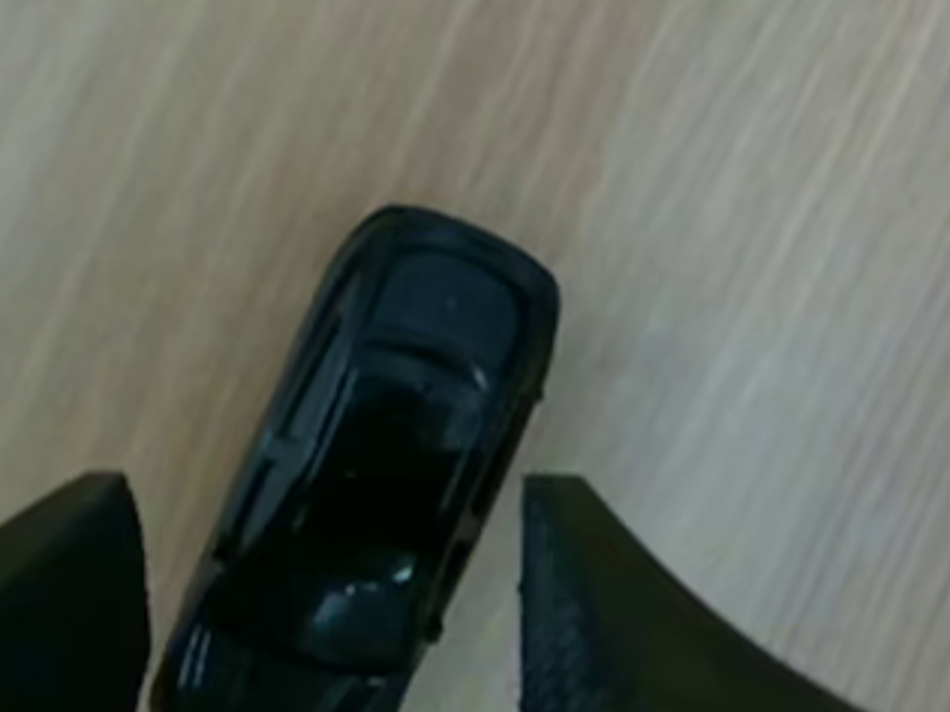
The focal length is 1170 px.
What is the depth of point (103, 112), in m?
0.14
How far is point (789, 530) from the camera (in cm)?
15.4
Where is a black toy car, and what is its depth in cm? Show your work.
Pixel: (371, 476)
Opposite edges: (251, 456), (470, 550)
Apparent size = √((470 − 251)² + (550 − 456)²) = 238 px
Actual size ≈ 2.6 cm
Depth = focal length × actual size / apparent size = 1170 × 2.6 / 238 = 12.8 cm
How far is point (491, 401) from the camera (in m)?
0.13
